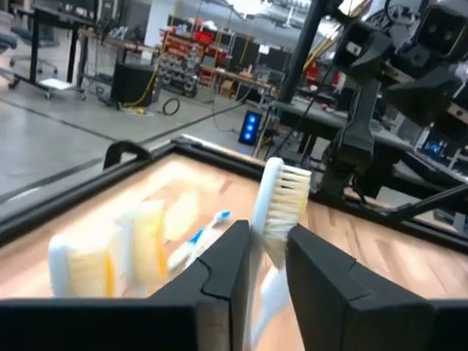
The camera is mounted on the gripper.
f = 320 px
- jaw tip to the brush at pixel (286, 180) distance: 0.02 meters
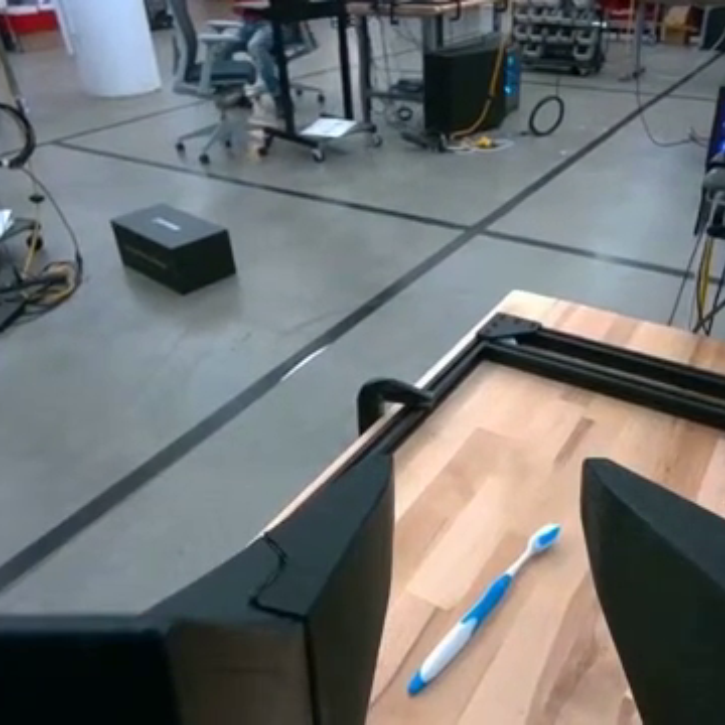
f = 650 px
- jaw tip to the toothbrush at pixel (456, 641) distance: 0.40 meters
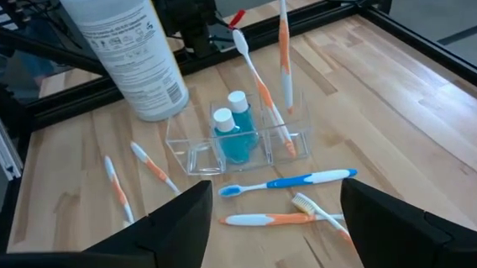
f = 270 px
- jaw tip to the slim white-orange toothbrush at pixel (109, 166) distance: 0.40 meters
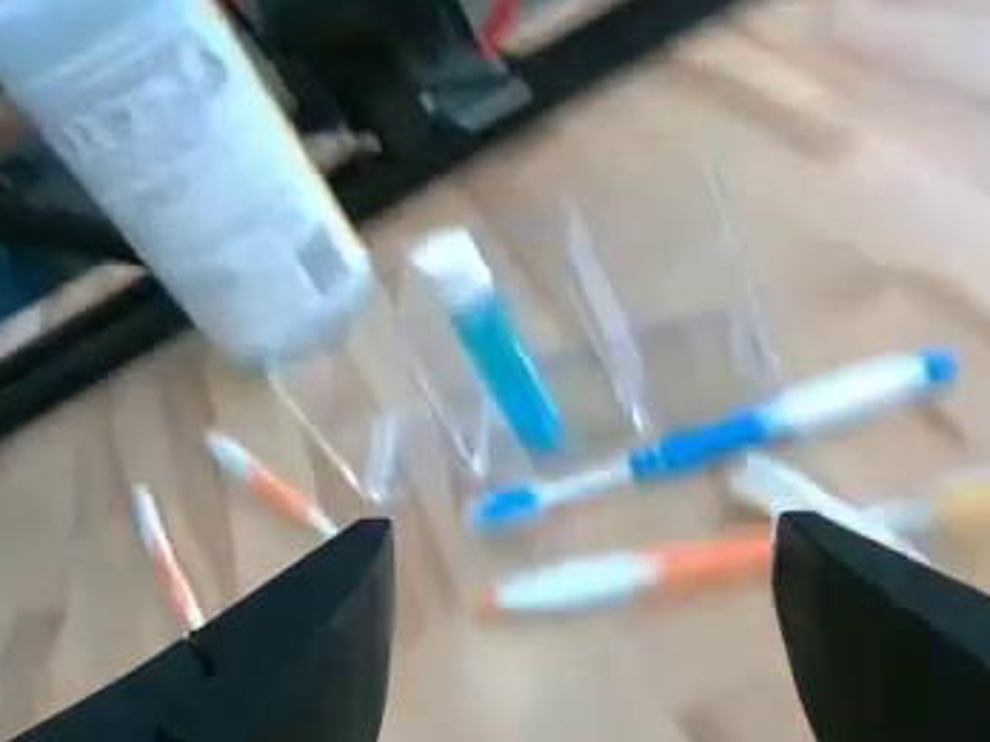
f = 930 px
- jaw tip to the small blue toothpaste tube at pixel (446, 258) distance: 0.24 meters
